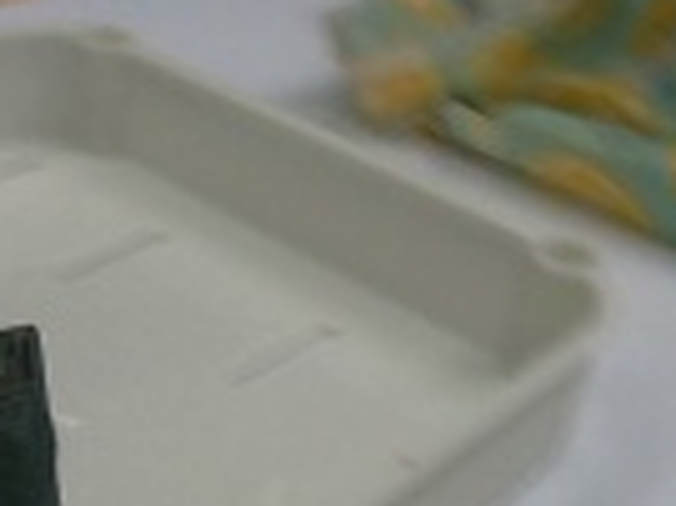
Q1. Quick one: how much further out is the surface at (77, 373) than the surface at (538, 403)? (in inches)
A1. 1.9 in

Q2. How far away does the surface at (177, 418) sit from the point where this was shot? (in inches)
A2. 9.7 in

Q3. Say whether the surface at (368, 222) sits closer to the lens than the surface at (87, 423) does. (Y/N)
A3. N

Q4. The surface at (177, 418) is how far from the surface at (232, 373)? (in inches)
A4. 0.8 in

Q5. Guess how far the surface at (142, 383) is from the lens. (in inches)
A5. 10.2 in

